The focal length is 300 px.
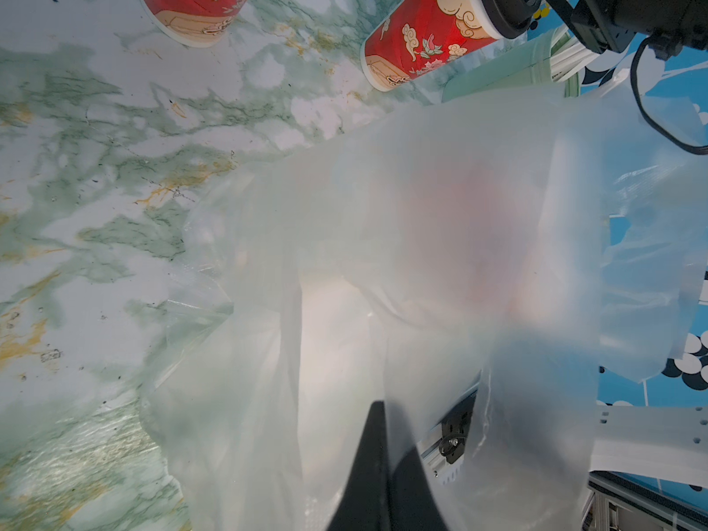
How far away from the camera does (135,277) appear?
0.24 meters

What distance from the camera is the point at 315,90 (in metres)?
0.32

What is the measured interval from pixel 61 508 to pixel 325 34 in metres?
0.43

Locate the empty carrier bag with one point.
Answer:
(448, 229)

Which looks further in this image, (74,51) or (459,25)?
(459,25)

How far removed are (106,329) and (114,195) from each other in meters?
0.09

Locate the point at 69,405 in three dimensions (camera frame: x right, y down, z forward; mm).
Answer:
(-189, 87, 223)

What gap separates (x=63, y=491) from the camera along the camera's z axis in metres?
0.22

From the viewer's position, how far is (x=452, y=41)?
256mm

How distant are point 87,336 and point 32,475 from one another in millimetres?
82

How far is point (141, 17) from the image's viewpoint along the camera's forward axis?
230 mm

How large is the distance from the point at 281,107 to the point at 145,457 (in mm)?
300

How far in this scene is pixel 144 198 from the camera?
23.8 centimetres

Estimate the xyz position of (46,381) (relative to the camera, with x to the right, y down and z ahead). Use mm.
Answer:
(-198, 70, 216)

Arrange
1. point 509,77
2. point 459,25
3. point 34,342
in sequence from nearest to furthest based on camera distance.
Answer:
point 34,342 → point 459,25 → point 509,77

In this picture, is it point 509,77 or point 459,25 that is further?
point 509,77

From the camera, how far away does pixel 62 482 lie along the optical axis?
0.22m

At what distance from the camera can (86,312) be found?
224mm
